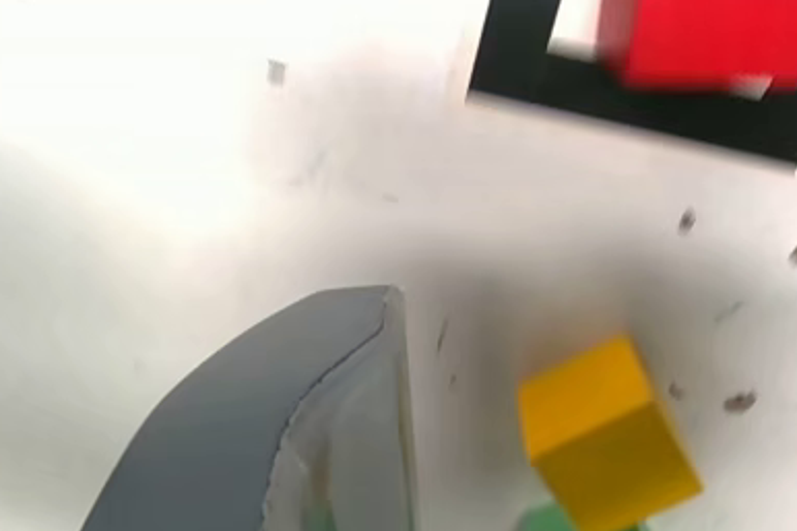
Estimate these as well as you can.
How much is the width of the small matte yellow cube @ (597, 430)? 41 millimetres
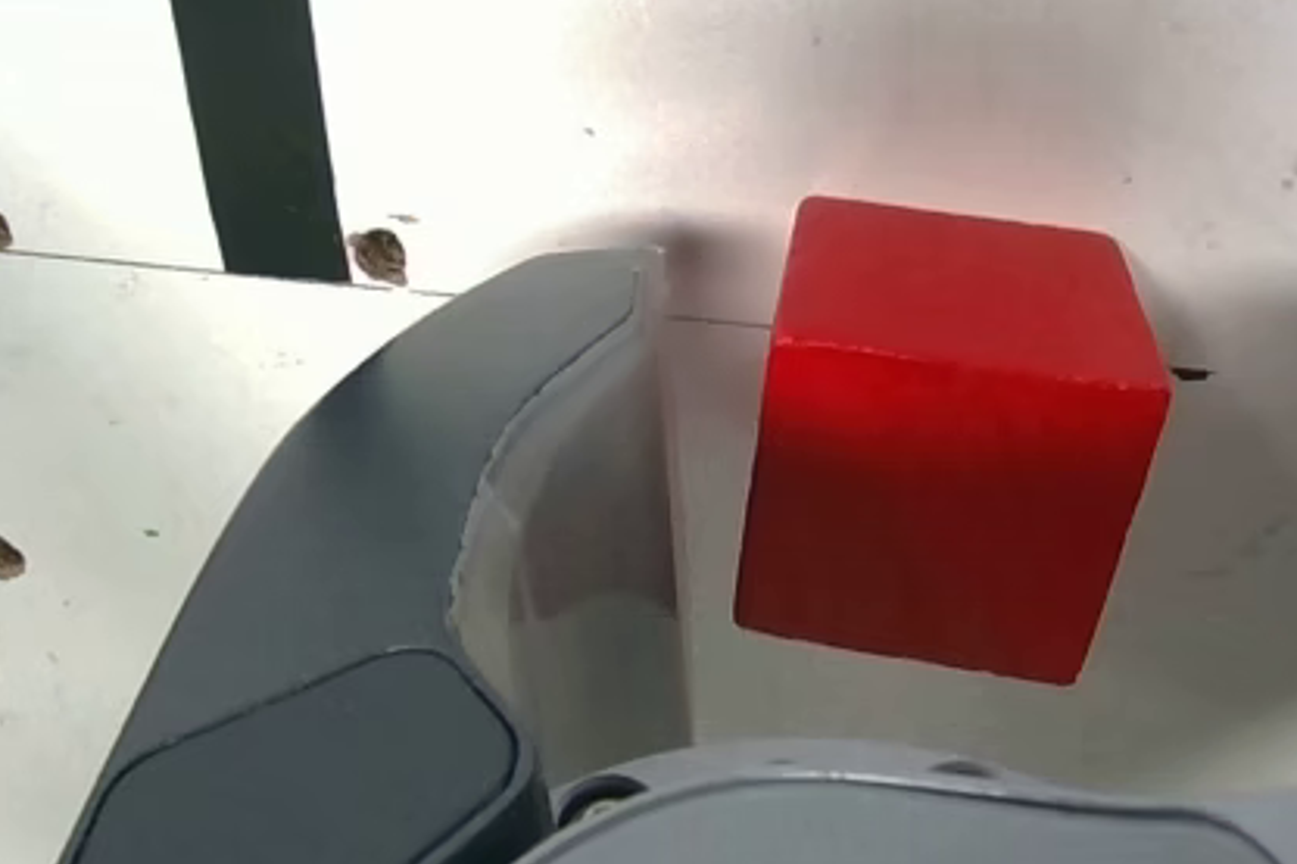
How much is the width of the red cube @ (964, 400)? 38 millimetres
